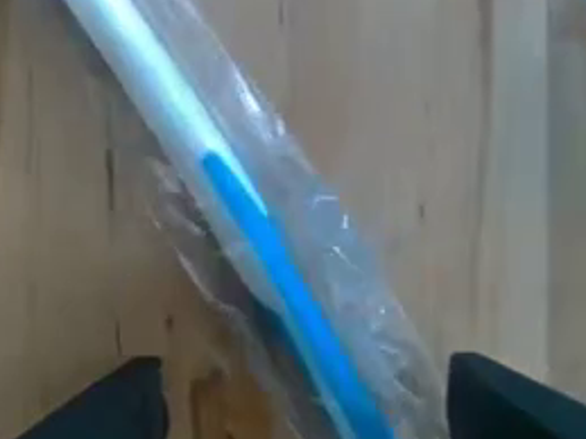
Camera distance of the point at <584, 383>?
(A) 6.1 in
(B) 4.2 in
B
the point at <82, 397> vs the point at <562, 186>, which is further away
(A) the point at <562, 186>
(B) the point at <82, 397>
A
depth of the point at <64, 225>
(A) 1.1 in
(B) 2.0 in
(C) 0.6 in
(D) 3.7 in
D
What depth would a depth sensor at the camera report for the point at <476, 363>?
(A) 1.0 in
(B) 4.0 in
(C) 0.5 in
(D) 2.0 in
B
Where along the depth axis is the point at <476, 265>, counting from the camera?
(A) 4.2 in
(B) 7.1 in
A
Judging from the image, how far is the point at <64, 225> from the point at <476, 265>?
(A) 1.0 in
(B) 10.9 in
(C) 5.0 in
(D) 2.3 in
D
What distance is the point at <250, 50> from the camera at?
(A) 4.1 in
(B) 8.4 in
A
Could you tell me how far apart the point at <562, 186> and the point at <584, 383> really are?
(A) 0.7 in
(B) 1.1 in
(C) 0.5 in
B
